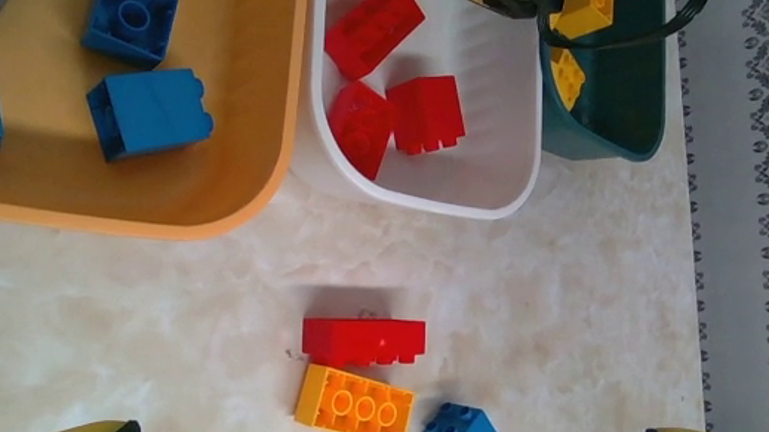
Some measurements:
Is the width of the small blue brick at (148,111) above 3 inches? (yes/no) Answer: no
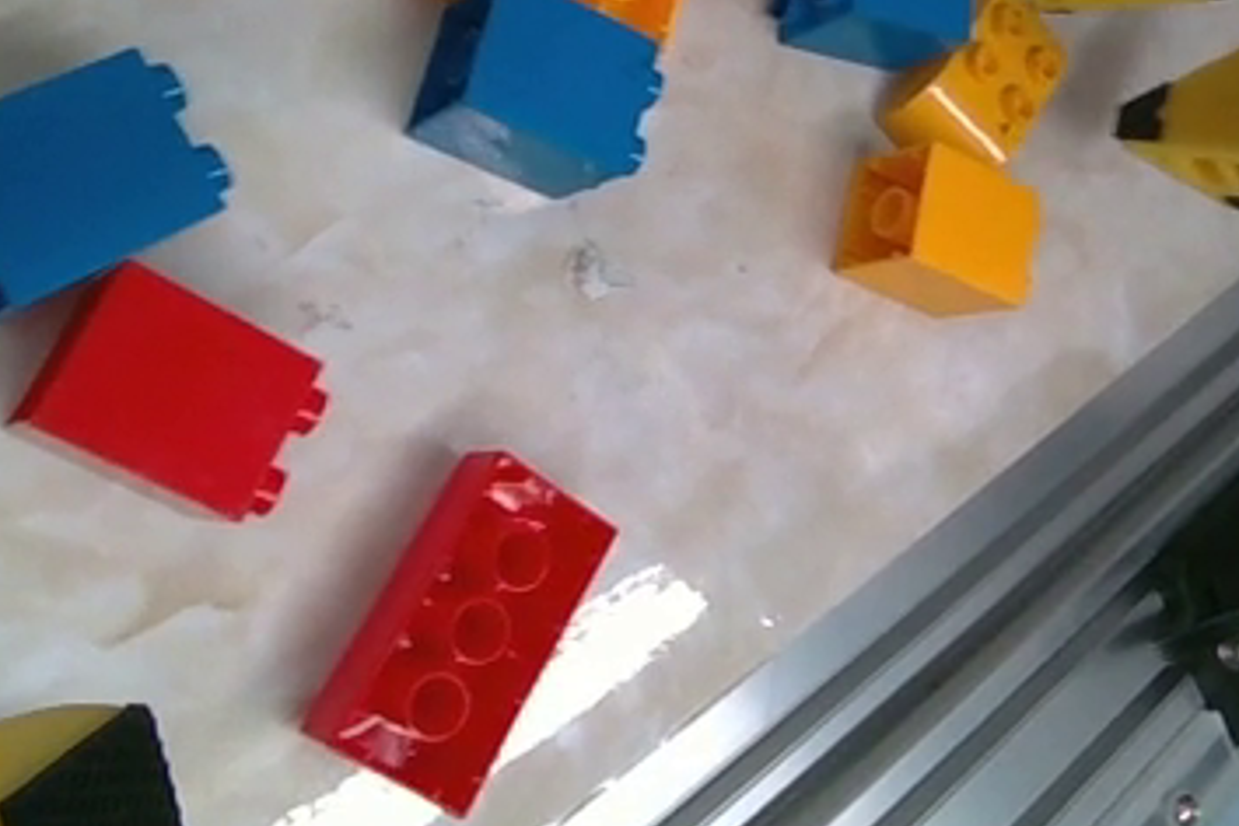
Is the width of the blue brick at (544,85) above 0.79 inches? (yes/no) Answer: yes
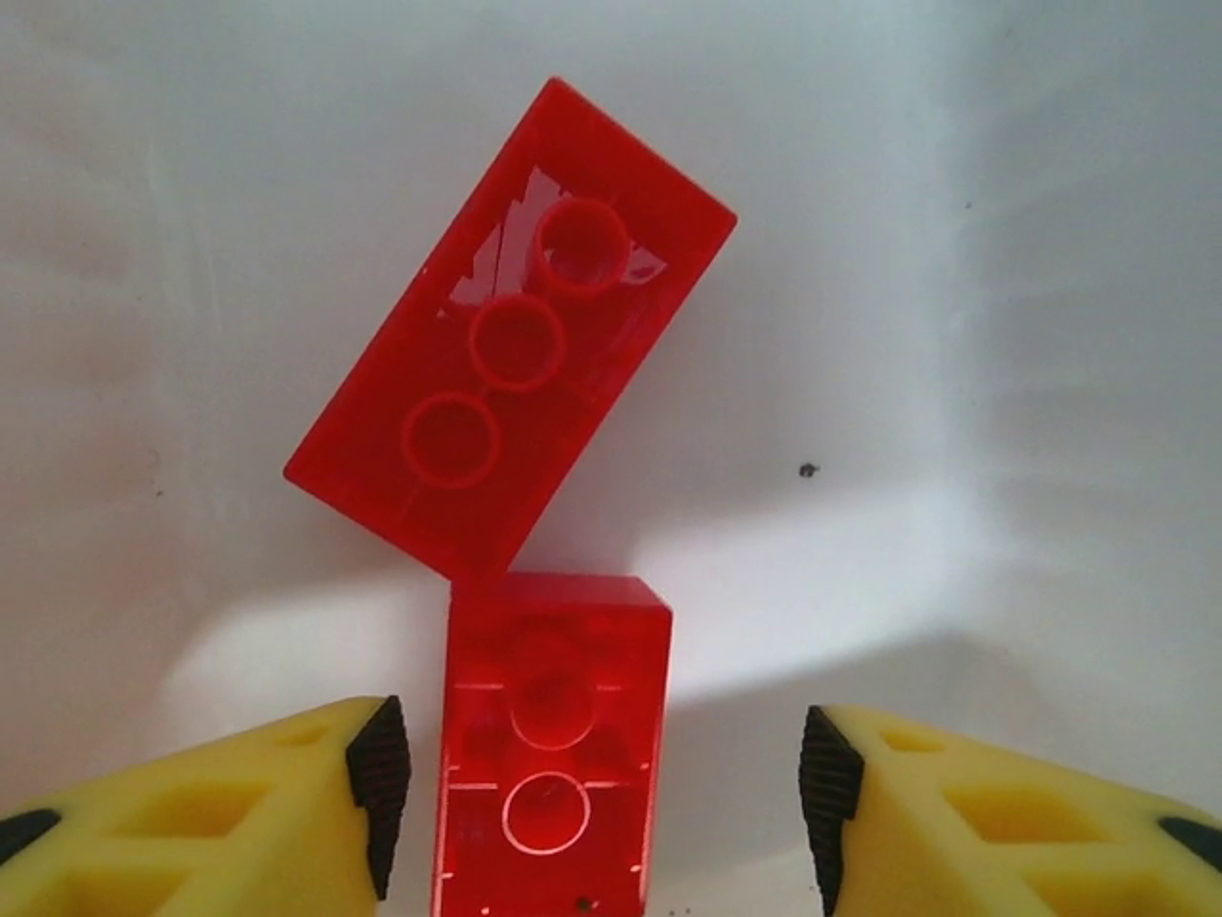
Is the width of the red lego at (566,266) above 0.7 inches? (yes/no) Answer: yes
